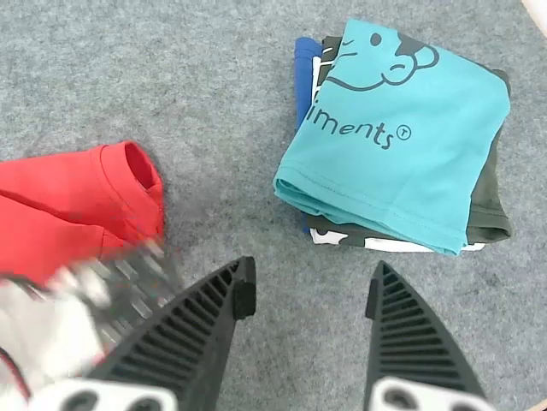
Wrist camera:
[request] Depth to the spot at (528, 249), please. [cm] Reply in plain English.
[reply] The z-distance from the camera to the spot at (528, 249) is 35.0 cm.
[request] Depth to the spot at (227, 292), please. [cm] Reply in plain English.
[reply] The z-distance from the camera to the spot at (227, 292) is 11.6 cm.
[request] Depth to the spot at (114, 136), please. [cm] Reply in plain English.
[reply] The z-distance from the camera to the spot at (114, 136) is 31.7 cm.
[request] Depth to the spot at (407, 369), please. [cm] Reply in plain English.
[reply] The z-distance from the camera to the spot at (407, 369) is 8.4 cm.
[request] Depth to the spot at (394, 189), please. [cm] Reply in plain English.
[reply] The z-distance from the camera to the spot at (394, 189) is 27.5 cm.
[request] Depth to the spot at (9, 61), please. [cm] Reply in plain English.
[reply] The z-distance from the camera to the spot at (9, 61) is 32.2 cm.
